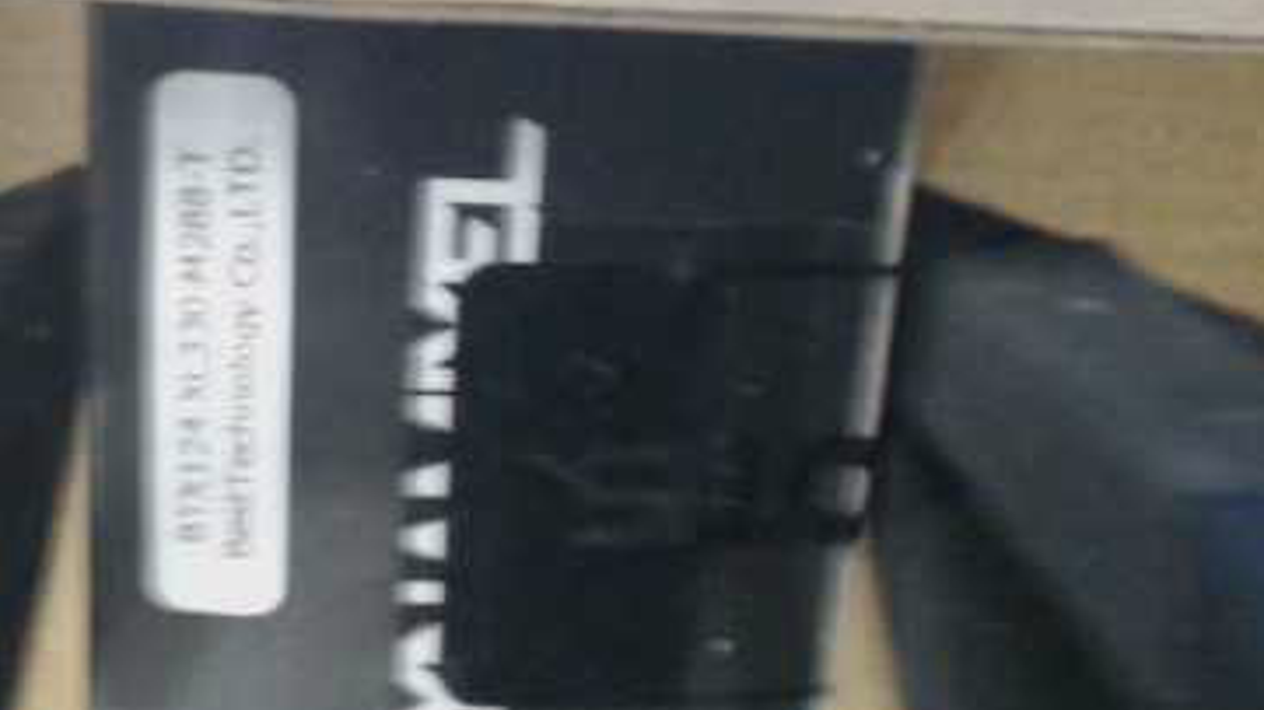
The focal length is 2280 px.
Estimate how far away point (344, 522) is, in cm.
13.2
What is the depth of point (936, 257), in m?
0.133
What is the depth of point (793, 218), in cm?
12.5
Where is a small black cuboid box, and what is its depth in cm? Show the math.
Pixel: (495, 323)
Edge pixels: (96, 433), (866, 470)
Size in the image = √((866 - 96)² + (470 - 433)²) = 771 px
Physical size ≈ 4.4 cm
Depth = focal length × physical size / size in the image = 2280 × 4.4 / 771 = 13.0 cm
